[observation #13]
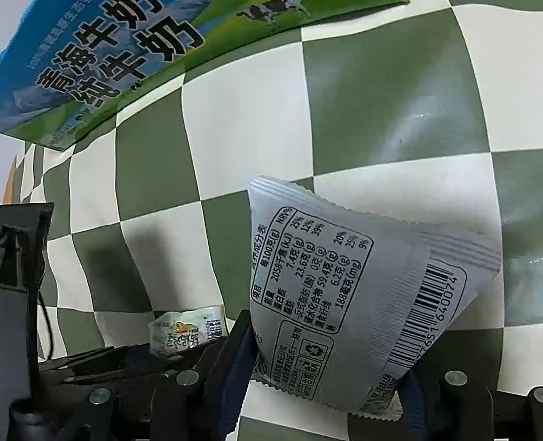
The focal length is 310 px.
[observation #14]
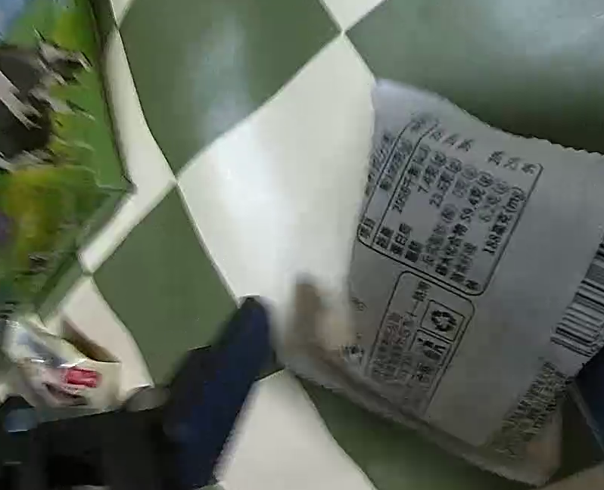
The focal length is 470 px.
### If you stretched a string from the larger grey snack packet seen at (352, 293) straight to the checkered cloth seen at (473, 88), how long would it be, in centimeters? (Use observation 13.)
~10.1 cm

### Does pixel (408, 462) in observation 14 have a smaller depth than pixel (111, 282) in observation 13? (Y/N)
Y

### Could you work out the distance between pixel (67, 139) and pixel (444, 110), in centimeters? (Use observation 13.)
~31.8 cm

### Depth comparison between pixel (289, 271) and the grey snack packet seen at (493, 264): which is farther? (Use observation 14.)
pixel (289, 271)

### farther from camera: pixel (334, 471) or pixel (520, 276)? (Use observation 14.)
pixel (334, 471)

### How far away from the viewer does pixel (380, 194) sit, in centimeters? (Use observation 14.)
~10.6 cm

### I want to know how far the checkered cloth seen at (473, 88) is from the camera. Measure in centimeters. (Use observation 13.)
~10.3 cm

